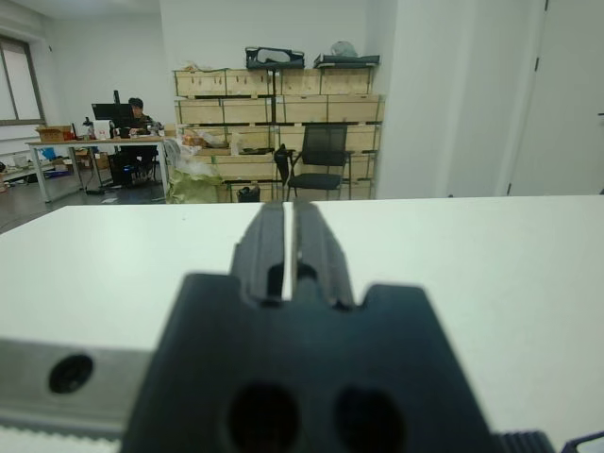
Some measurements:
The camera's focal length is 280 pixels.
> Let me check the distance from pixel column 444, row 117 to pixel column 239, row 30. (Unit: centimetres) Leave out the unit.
187
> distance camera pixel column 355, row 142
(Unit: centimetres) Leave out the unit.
216
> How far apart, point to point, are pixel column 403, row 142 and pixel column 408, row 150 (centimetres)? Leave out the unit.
7
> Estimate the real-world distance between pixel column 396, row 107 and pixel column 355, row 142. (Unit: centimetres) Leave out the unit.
37
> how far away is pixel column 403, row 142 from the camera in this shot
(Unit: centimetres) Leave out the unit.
212
